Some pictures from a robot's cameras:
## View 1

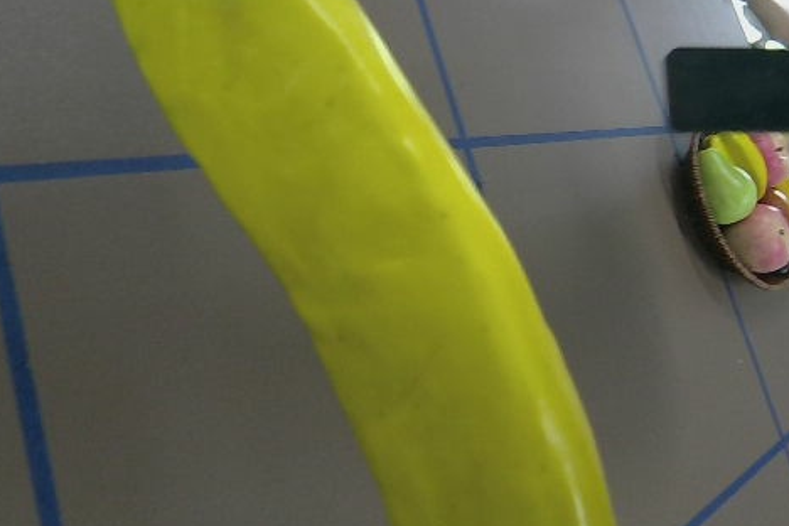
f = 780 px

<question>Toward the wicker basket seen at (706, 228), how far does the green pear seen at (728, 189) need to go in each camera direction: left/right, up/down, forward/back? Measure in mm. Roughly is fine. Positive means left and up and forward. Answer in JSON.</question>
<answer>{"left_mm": 19, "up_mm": -48, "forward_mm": 21}</answer>
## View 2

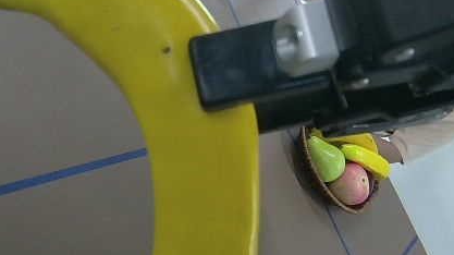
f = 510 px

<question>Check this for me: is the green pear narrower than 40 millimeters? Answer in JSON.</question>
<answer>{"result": false}</answer>
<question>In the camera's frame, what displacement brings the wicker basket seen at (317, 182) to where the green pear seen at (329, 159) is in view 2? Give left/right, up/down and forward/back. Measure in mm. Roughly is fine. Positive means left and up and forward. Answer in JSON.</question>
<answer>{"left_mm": -19, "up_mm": 45, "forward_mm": -16}</answer>
